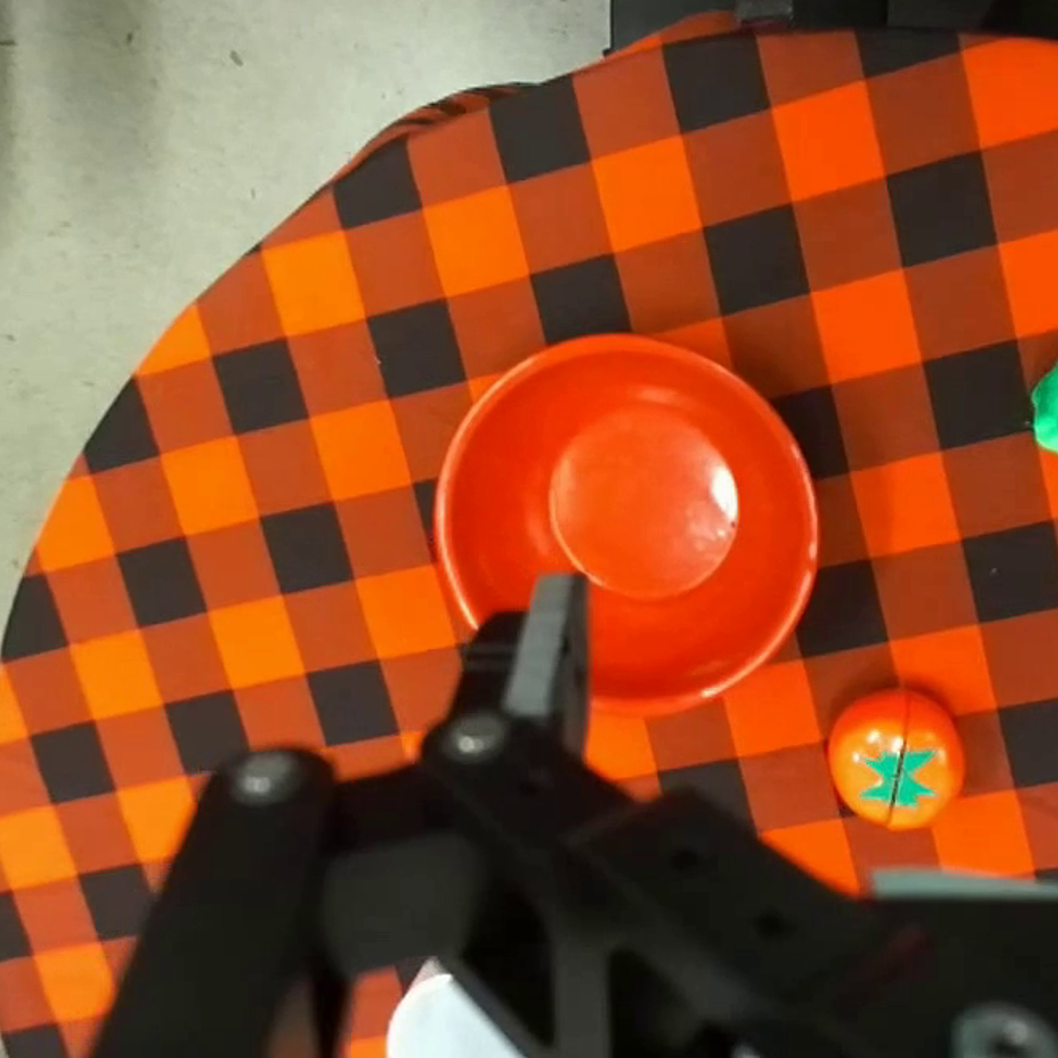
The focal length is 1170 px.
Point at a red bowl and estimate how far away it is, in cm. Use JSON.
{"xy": [623, 469], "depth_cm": 54.5}
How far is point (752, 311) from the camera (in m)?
0.523
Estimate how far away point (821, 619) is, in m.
0.540
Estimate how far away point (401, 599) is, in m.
0.577
